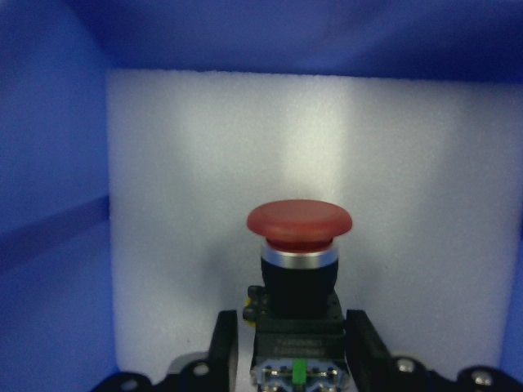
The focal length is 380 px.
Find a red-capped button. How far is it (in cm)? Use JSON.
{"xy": [298, 226], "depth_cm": 13.3}
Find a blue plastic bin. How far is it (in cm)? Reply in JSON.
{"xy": [59, 45], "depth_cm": 12.1}
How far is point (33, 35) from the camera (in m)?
0.109
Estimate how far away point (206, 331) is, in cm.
17.2
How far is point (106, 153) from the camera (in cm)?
15.6
